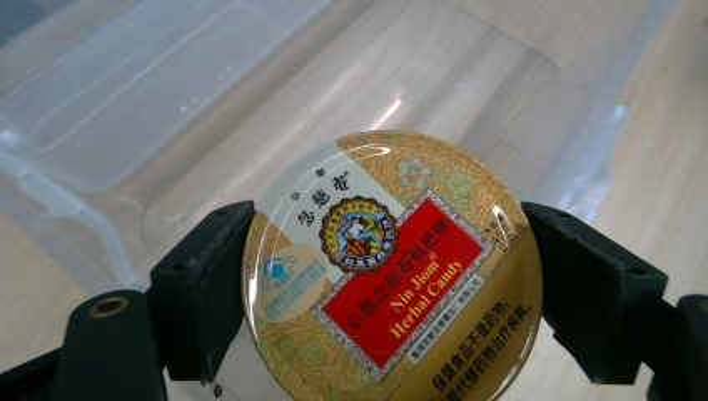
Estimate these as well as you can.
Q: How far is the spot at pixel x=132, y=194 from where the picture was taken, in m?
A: Depth: 0.237 m.
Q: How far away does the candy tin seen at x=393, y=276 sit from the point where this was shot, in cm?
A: It's about 7.9 cm away.
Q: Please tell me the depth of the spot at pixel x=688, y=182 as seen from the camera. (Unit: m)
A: The camera is 0.262 m from the spot at pixel x=688, y=182.
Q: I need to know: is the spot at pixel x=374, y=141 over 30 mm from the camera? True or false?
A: true
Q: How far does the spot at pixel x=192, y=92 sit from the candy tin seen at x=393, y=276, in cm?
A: Roughly 24.7 cm in a straight line.
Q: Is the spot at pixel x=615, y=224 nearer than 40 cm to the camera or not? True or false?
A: true
